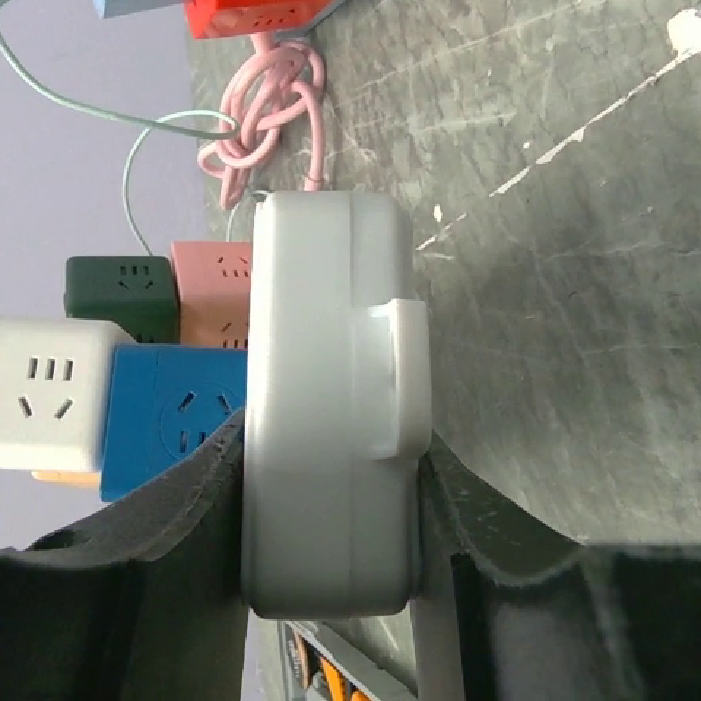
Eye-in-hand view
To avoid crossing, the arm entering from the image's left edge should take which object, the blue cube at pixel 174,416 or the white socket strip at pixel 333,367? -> the blue cube
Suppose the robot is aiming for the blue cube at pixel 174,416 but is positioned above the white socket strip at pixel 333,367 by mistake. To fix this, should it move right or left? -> left
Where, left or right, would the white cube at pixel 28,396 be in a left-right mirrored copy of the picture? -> right
